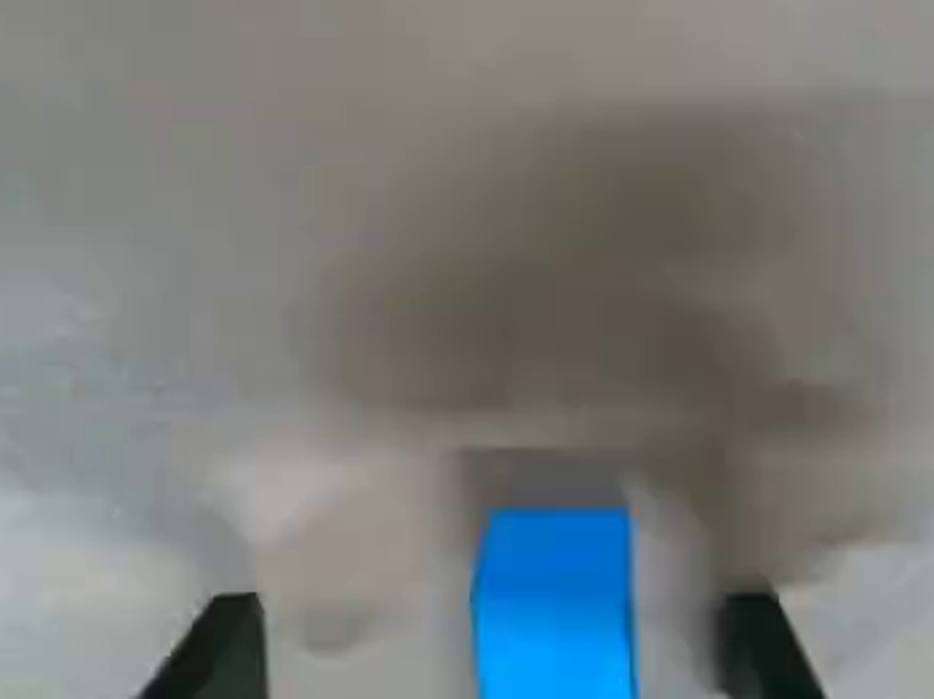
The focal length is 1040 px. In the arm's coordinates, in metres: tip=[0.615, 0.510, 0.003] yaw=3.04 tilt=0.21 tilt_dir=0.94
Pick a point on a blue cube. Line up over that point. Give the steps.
Blue cube: at (559, 641)
Going straight down, the gripper lands at: (501, 617)
Gap right in the picture ~ 0.012 m
Gap up in the picture ~ 0.018 m (as if seen from straight overhead; perspective puts the point's pixel below the landing spot)
Picture right, in the arm's axes = (cos(yaw), sin(yaw)) = (cos(3.04), sin(3.04)) = (-0.995, 0.101)
Picture up, in the arm's axes = (-sin(yaw), cos(yaw)) = (-0.101, -0.995)
Move = gap right * picture right + gap up * picture up = 0.012 * (-0.995, 0.101) + 0.018 * (-0.101, -0.995) = (-0.014, -0.017) m
Target = tip + move = (0.615, 0.510) + (-0.014, -0.017) = (0.601, 0.493) m
Distance to move = sqrt((-0.014)**2 + (-0.017)**2) = 0.022 m
Lined up already (within 0.02 m)? 0.022 >= 0.02, so no
